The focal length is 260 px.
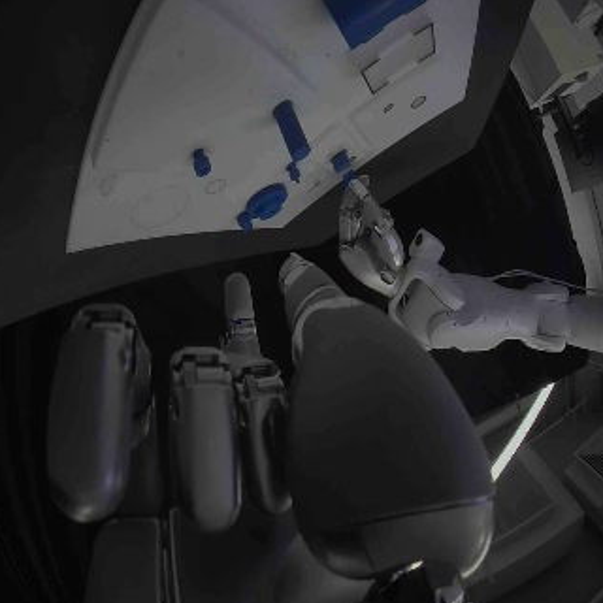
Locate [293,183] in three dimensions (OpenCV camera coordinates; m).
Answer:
(-0.012, -0.137, 0.353)

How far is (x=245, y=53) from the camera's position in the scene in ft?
0.403

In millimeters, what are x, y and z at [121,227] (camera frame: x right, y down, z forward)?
(-183, -64, 216)

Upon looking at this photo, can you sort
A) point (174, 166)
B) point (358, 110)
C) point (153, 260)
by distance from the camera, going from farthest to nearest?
point (153, 260) > point (358, 110) > point (174, 166)

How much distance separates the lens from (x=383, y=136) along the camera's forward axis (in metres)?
0.334

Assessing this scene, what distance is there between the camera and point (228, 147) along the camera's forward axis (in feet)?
0.641

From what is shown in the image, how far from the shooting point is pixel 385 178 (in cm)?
55.9

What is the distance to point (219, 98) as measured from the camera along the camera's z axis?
144 mm

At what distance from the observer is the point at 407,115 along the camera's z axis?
297 millimetres

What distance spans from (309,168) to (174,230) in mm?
191

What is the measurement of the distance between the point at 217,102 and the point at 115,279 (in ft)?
0.892

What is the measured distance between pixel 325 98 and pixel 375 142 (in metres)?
0.155

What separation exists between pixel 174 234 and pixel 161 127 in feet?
0.606

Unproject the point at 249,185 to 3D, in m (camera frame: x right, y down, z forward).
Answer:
(-0.063, -0.115, 0.297)

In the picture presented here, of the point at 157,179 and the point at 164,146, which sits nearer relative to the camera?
the point at 164,146

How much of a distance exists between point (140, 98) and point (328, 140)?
223 millimetres

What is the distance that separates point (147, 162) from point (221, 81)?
0.234ft

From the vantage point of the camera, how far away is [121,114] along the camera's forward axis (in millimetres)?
108

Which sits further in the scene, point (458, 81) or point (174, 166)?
point (458, 81)

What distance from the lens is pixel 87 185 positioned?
0.145 m

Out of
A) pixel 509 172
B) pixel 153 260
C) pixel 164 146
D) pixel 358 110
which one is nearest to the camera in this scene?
pixel 164 146

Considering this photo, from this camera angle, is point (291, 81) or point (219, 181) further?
point (219, 181)

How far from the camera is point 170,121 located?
0.447 ft
